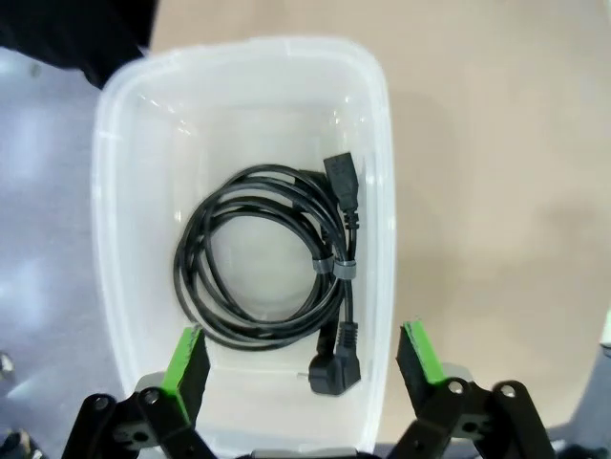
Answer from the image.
**Question:** Depth-wise, which is further back, pixel x=446, y=39 or pixel x=17, y=274? Format: JSON
**Answer:** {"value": "pixel x=17, y=274"}

**Question:** Is pixel x=442, y=264 more distant from the camera than 60 centimeters? Format: JSON
**Answer:** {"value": false}

**Question:** how far between pixel x=562, y=79 and pixel x=440, y=212
Give it in centimetres. Format: JSON
**Answer:** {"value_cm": 23.3}

**Question:** Judging from the image, how far is pixel x=446, y=39 from pixel x=17, y=274, in centimetres? Format: JSON
**Answer:** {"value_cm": 200.8}

**Question:** From where this photo was taken, how far away is pixel x=440, y=212, in centimetres? Format: JSON
**Answer:** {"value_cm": 32.5}

**Question:** Estimate depth: pixel x=562, y=79. Give it in centimetres. Format: JSON
**Answer:** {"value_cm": 29.3}

**Question:** Of pixel x=122, y=200 and pixel x=579, y=378, which lies nearer to the camera? Format: JSON
**Answer:** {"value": "pixel x=122, y=200"}

**Question:** Based on this photo, what's the distance between pixel x=579, y=378 and pixel x=122, y=200, in centimetres? Format: JSON
**Answer:** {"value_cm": 57.5}

